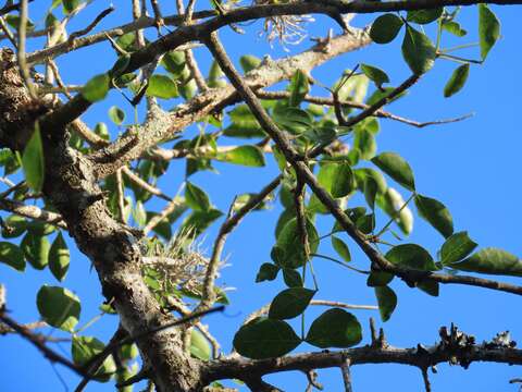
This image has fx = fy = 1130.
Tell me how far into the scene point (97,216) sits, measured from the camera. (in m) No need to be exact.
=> 0.59 m
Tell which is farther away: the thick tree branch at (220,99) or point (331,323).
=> The thick tree branch at (220,99)
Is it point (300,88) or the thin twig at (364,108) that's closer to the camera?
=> Point (300,88)
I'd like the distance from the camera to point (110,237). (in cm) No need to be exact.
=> 59 cm
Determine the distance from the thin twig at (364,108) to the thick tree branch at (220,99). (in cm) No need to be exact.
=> 10 cm
